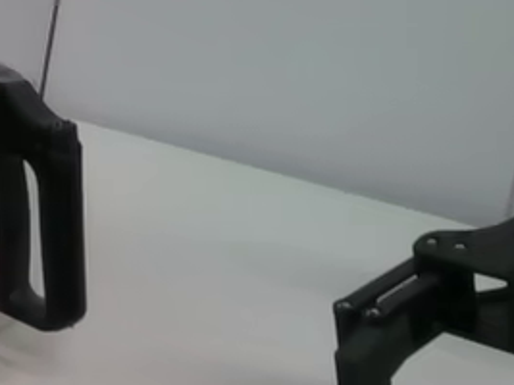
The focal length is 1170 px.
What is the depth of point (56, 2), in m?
0.949
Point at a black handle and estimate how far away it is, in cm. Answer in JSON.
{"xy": [22, 131], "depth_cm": 50.1}
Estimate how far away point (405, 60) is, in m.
0.903
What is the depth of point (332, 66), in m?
0.914
